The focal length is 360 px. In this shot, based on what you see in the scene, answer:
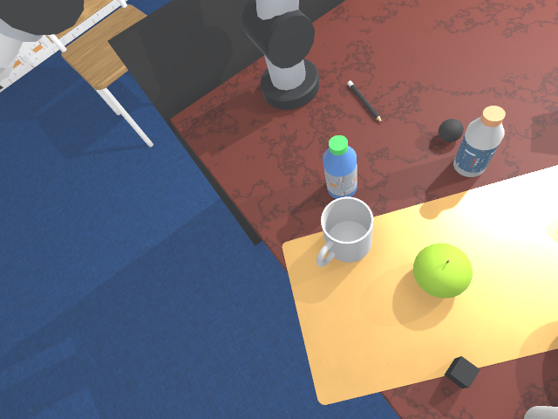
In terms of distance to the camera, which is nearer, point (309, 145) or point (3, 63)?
point (3, 63)

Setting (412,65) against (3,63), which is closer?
(3,63)

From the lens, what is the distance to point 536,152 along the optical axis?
636mm

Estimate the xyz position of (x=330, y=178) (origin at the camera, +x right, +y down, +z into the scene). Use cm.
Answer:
(9.0, -5.3, 61.5)

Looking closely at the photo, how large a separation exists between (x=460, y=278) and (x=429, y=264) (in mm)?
44

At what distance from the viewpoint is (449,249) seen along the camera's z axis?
1.708 ft

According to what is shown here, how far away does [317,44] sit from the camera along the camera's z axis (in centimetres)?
87.2

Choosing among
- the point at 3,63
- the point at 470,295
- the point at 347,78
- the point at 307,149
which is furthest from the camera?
the point at 347,78

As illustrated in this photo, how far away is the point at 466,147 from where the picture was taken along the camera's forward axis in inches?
23.24

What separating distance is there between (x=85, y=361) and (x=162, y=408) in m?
0.418

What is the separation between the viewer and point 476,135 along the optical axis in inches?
21.97

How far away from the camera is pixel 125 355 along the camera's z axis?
4.867 ft

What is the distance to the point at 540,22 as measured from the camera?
76.5 centimetres

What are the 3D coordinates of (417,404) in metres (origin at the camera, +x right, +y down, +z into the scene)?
(0.195, 0.275, 0.504)

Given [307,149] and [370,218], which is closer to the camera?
[370,218]

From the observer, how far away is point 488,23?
0.794 metres

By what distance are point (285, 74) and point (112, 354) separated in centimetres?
137.0

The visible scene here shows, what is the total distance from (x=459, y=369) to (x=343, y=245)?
223 millimetres

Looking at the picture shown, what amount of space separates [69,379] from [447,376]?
1.559 metres

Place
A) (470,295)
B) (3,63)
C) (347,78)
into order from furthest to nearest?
(347,78) → (470,295) → (3,63)

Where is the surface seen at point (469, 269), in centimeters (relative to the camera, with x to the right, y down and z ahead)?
(27.2, 8.5, 51.0)

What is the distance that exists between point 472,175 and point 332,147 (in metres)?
0.273

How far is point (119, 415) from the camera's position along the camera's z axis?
4.537 ft
